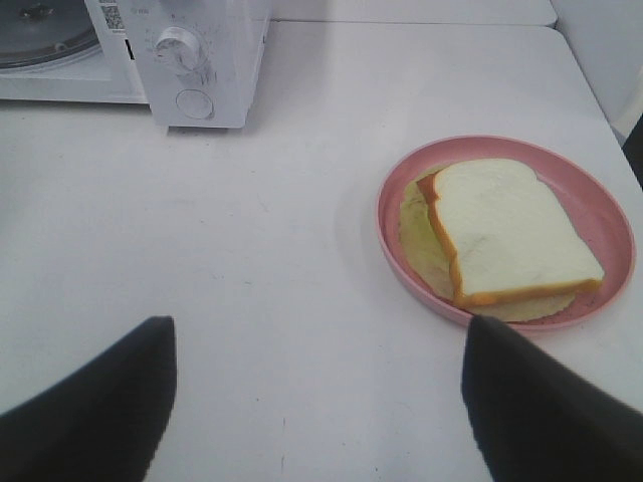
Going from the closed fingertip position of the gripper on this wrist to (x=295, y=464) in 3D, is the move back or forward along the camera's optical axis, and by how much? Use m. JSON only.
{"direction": "forward", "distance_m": 0.206}

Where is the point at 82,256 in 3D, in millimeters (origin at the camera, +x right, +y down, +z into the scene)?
(-205, 30, 435)

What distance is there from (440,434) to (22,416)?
1.024 feet

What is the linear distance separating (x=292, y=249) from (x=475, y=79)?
1.072 ft

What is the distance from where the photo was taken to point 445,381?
36.2 centimetres

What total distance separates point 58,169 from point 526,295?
0.45 metres

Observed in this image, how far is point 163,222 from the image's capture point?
1.506ft

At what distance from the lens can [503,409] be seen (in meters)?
0.10

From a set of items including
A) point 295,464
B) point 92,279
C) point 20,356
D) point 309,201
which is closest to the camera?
point 295,464

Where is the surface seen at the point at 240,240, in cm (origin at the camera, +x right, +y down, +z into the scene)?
(-7.2, 1.7, 44.5)

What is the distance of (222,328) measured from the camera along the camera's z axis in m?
0.39

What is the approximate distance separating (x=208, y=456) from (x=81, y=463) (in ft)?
0.94

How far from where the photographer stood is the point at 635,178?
1.626 feet

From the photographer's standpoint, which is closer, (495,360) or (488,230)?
(495,360)

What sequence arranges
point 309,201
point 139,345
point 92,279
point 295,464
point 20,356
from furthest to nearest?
1. point 309,201
2. point 92,279
3. point 20,356
4. point 295,464
5. point 139,345

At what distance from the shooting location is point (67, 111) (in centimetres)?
56.0

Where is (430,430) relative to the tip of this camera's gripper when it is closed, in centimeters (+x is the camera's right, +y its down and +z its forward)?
(7.3, 10.9, 22.0)

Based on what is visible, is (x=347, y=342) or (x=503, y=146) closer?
(x=347, y=342)

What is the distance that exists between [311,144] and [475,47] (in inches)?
10.87

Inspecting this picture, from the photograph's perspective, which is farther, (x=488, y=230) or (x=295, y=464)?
(x=488, y=230)

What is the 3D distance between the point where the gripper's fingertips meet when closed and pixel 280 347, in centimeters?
26.8

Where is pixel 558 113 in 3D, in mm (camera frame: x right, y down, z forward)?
(262, -119, 560)

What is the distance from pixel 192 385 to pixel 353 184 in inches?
9.25

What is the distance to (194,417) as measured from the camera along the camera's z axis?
346 mm

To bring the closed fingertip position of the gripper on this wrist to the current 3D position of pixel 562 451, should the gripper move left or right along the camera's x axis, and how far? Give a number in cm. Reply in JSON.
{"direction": "right", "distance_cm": 3.8}

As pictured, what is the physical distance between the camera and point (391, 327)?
1.276ft

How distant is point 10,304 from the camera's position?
40.5cm
